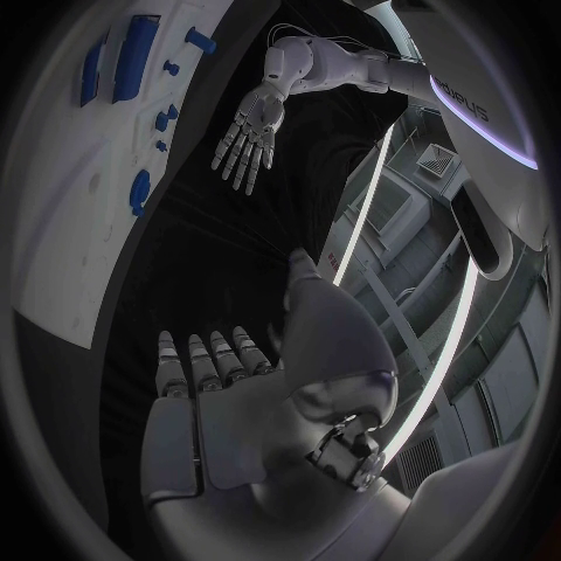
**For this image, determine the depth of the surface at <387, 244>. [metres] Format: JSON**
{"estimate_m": 1.957}

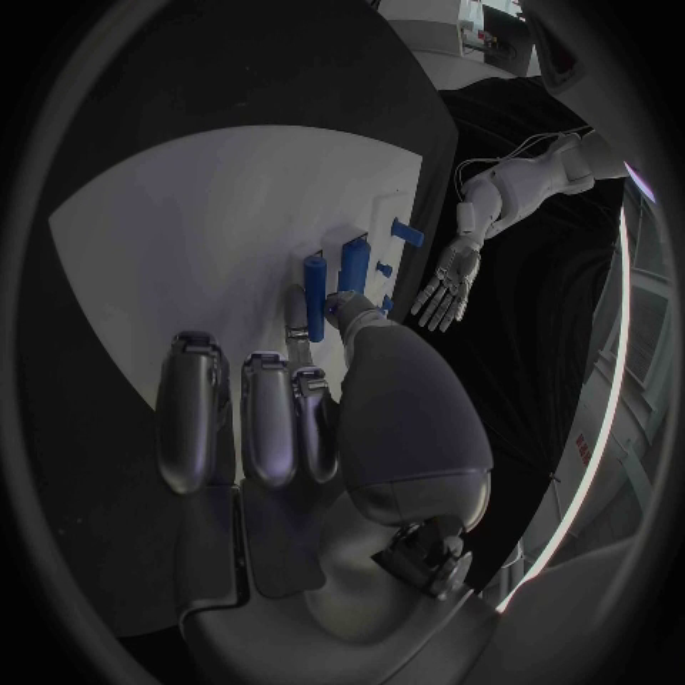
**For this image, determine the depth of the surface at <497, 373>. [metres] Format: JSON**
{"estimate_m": 0.647}

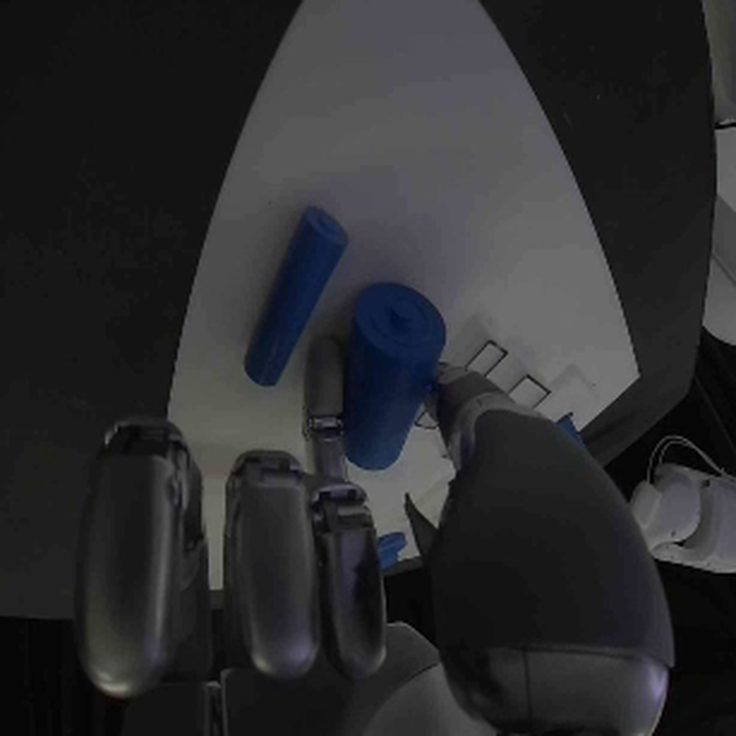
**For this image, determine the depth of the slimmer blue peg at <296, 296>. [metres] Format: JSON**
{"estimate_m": 0.093}

